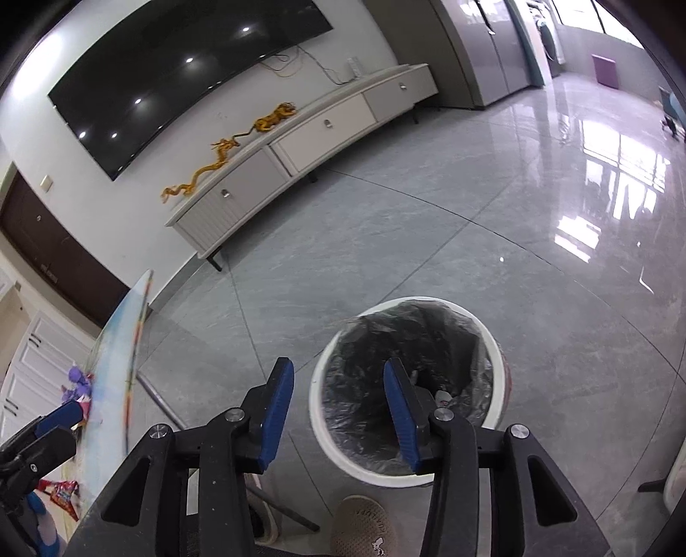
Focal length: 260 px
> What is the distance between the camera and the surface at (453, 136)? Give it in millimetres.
about 1096 millimetres
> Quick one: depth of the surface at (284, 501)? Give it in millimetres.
about 494 millimetres
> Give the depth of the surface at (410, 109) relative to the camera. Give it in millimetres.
about 1298 millimetres
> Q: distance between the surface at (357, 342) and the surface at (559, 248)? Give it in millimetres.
about 641 millimetres
